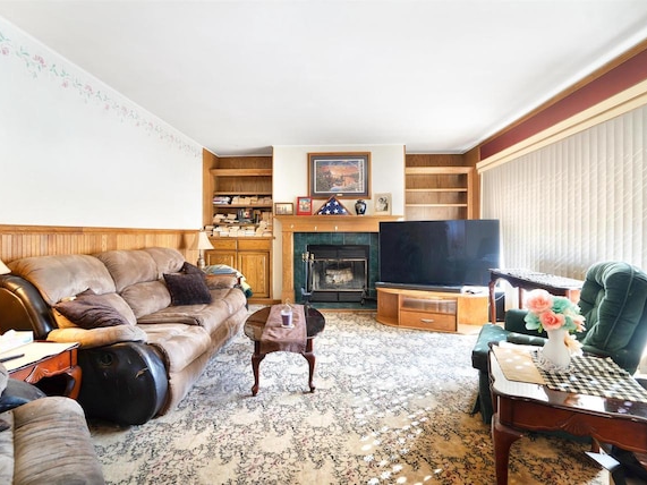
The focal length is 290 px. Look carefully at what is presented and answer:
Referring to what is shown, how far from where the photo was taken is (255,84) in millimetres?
2749

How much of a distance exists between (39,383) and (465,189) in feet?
17.6

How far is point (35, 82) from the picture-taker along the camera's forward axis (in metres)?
2.18

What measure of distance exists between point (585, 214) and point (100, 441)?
13.3 feet

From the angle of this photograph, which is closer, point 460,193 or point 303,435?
point 303,435

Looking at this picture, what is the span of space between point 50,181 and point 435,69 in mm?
3352

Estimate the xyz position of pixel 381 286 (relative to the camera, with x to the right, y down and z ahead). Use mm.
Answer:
(826, 630, 4197)

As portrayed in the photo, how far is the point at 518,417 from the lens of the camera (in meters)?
1.26

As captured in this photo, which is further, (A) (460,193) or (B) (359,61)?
(A) (460,193)

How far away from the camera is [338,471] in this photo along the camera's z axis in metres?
1.51

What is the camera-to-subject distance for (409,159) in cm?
511

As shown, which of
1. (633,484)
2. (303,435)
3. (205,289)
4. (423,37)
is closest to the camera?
(633,484)

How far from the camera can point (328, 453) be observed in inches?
64.6

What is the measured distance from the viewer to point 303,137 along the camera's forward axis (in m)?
4.34

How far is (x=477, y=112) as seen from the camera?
3.45m

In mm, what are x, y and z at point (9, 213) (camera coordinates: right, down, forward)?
(-2234, -205, 2029)

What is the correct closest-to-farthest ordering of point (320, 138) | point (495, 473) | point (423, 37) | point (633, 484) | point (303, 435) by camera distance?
point (633, 484) < point (495, 473) < point (303, 435) < point (423, 37) < point (320, 138)

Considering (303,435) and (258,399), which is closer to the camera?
(303,435)

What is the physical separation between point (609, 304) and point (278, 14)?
266 cm

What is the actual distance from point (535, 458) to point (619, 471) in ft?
1.55

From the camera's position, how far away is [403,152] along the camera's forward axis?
15.4 ft

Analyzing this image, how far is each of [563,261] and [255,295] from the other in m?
4.21

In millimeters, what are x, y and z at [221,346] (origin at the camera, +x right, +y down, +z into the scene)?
(-1024, 1037, 2885)
